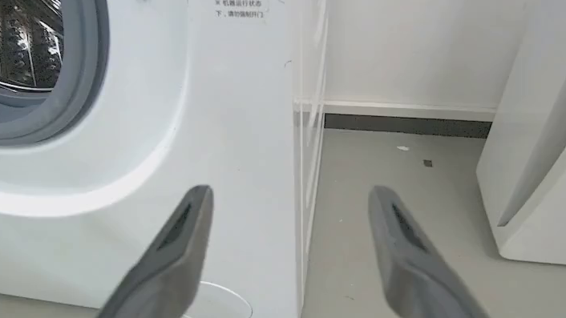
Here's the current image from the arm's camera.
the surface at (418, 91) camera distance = 829 mm
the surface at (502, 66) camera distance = 748 mm
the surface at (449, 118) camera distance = 846 mm
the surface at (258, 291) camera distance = 447 mm
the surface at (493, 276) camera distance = 603 mm
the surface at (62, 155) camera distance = 380 mm
